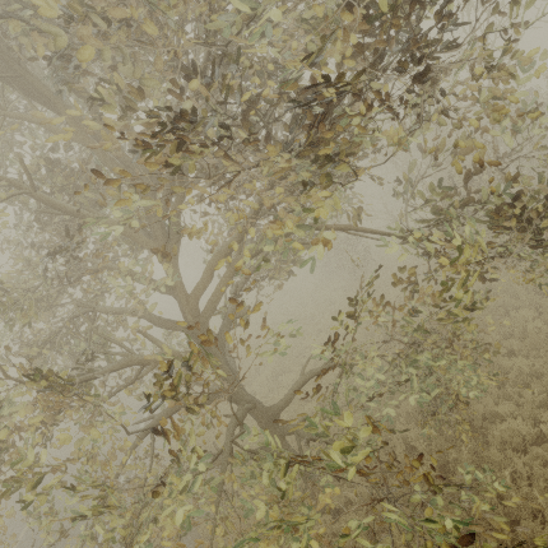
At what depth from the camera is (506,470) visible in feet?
22.1

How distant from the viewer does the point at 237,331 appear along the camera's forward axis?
844 inches

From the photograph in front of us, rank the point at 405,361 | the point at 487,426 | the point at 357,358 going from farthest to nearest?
1. the point at 487,426
2. the point at 405,361
3. the point at 357,358

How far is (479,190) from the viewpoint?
213 inches

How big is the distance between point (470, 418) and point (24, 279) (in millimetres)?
10365

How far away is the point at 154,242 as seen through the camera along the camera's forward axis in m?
6.88

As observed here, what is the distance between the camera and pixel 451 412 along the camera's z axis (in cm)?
649

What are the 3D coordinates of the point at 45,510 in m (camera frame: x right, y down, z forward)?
(-3.19, 3.31, 5.56)

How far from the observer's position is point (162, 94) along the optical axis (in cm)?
492

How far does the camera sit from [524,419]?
8.05 m

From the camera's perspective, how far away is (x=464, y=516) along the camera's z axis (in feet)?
20.5

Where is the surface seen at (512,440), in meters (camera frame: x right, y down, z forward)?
(4.35, 3.05, 7.22)

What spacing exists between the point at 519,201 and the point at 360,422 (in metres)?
3.93

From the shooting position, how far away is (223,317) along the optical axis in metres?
8.27

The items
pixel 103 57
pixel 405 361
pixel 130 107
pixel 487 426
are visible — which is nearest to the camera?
pixel 103 57

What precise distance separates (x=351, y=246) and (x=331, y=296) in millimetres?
2549

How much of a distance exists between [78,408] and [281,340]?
9.47 ft

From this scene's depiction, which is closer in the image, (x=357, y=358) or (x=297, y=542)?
(x=297, y=542)

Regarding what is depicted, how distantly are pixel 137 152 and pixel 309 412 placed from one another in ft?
29.3

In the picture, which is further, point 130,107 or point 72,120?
point 72,120

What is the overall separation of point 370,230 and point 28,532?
14986 millimetres

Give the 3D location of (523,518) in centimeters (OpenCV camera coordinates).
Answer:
(396, 389, 622)

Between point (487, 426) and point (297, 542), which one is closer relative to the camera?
point (297, 542)
